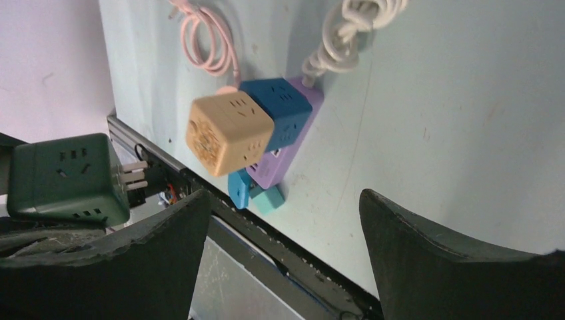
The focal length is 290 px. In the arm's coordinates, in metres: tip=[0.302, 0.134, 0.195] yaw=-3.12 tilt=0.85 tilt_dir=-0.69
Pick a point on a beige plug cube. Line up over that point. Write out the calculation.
Beige plug cube: at (230, 128)
Going straight down, the gripper lands at: (411, 124)
Error right in the picture: about -0.098 m
Error up in the picture: about 0.010 m
Picture right, in the arm's axes = (cos(yaw), sin(yaw)) = (cos(-3.12), sin(-3.12)) = (-1.000, -0.022)
Picture up, in the arm's axes = (-sin(yaw), cos(yaw)) = (0.022, -1.000)
Move = error right * picture right + error up * picture up = -0.098 * (-1.000, -0.022) + 0.010 * (0.022, -1.000) = (0.098, -0.008) m
Target = tip + move = (0.302, 0.134) + (0.098, -0.008) = (0.400, 0.126) m
Length of the move = sqrt(0.098^2 + (-0.008)^2) = 0.098 m
Lined up to begin with (within 0.02 m)? 0.098 >= 0.02, so no
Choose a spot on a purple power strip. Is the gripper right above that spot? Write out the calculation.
Purple power strip: at (267, 171)
Going straight down, the gripper lands at: (411, 124)
Error right in the picture: about -0.171 m
Error up in the picture: about -0.087 m
Picture right, in the arm's axes = (cos(yaw), sin(yaw)) = (cos(-3.12), sin(-3.12)) = (-1.000, -0.022)
Picture up, in the arm's axes = (-sin(yaw), cos(yaw)) = (0.022, -1.000)
Move = error right * picture right + error up * picture up = -0.171 * (-1.000, -0.022) + (-0.087) * (0.022, -1.000) = (0.169, 0.091) m
Target = tip + move = (0.302, 0.134) + (0.169, 0.091) = (0.471, 0.225) m
Length of the move = sqrt(0.169^2 + 0.091^2) = 0.192 m
Lined up (within 0.02 m)? 0.192 >= 0.02, so no
